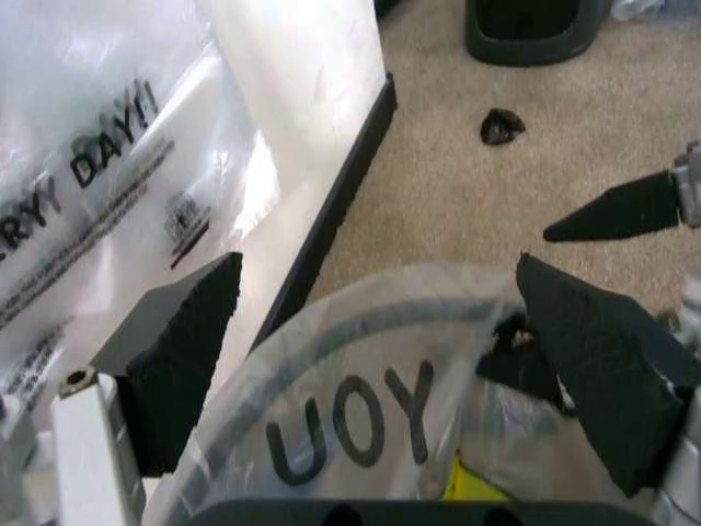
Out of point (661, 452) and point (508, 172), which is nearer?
point (661, 452)

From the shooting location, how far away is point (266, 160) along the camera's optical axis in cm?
29.8

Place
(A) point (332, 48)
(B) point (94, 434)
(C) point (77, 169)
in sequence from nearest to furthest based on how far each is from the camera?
(B) point (94, 434)
(C) point (77, 169)
(A) point (332, 48)

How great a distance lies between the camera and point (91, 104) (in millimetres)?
203

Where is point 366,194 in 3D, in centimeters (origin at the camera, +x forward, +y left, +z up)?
(57.9, -2.8, 8.9)

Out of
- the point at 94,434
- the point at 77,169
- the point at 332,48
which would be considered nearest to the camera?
the point at 94,434

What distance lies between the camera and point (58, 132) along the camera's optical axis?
0.642ft

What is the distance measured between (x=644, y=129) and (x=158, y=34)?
0.59 meters

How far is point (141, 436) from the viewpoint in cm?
7.8

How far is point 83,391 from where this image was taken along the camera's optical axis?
0.07m

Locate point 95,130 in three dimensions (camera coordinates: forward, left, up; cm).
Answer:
(20.7, 14.9, 6.0)

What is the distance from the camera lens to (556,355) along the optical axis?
100mm

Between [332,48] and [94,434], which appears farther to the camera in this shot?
[332,48]

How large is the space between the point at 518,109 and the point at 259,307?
1.536 feet

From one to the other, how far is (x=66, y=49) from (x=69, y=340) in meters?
0.14

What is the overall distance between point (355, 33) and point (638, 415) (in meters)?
0.53

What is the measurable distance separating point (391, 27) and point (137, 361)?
2.842ft

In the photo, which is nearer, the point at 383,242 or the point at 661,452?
the point at 661,452

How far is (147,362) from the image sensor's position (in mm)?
78

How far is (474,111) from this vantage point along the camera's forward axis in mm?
605

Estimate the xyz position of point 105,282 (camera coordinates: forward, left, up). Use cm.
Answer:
(24.0, 16.5, -0.7)

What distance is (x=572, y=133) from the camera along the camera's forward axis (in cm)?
52.0
